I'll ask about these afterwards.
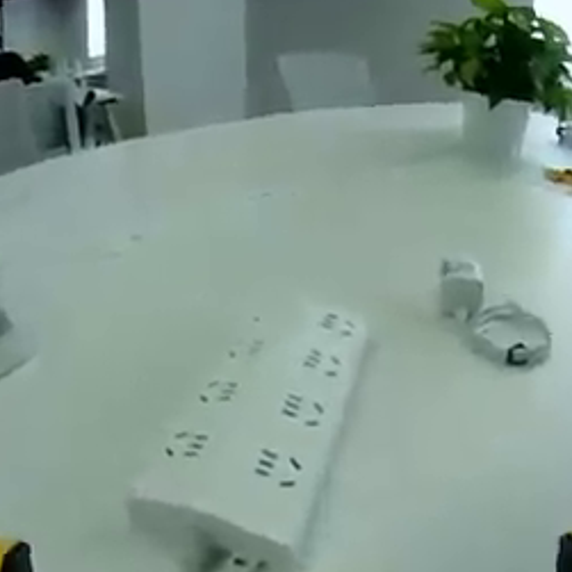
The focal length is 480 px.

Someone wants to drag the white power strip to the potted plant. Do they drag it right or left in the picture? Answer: Right.
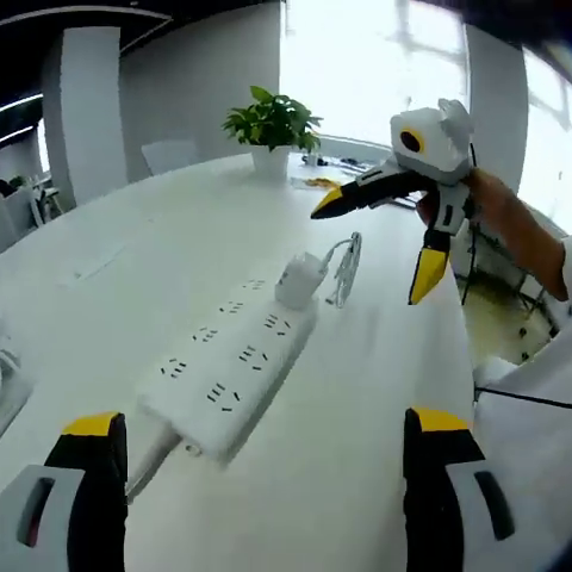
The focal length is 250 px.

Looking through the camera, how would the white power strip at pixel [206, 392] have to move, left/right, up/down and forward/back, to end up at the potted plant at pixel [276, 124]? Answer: Right by 9.7 cm, then up by 64.8 cm, then forward by 52.5 cm.
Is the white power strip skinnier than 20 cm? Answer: Yes.
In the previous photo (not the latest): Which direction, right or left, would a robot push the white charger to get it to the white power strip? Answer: Left.
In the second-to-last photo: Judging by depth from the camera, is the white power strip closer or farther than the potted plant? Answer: Closer.
